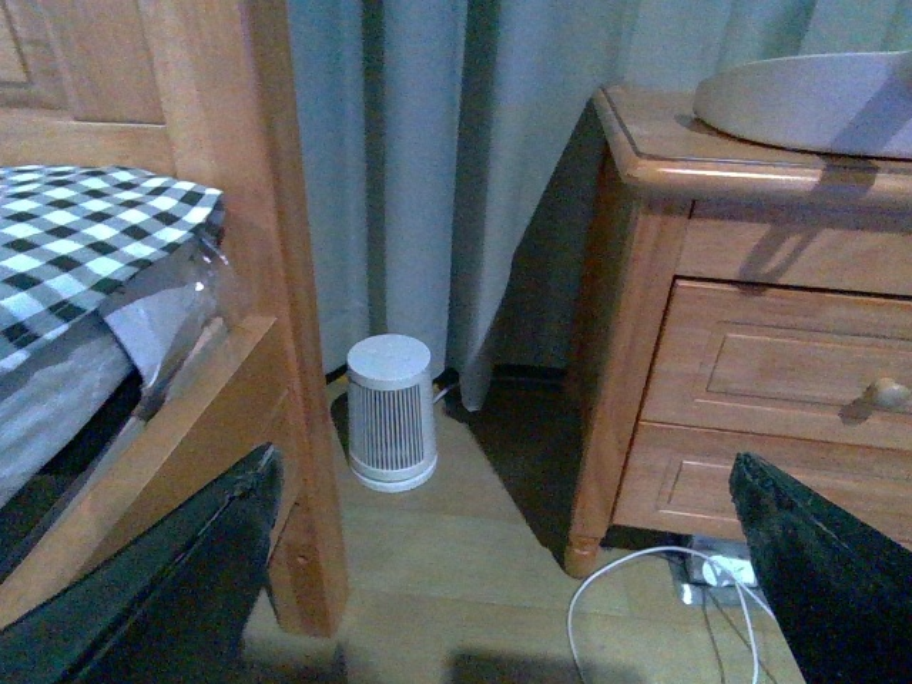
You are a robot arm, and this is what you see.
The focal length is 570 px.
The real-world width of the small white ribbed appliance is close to 117 mm.
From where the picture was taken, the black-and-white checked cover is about 269 mm away.
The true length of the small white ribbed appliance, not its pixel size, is 226 mm.
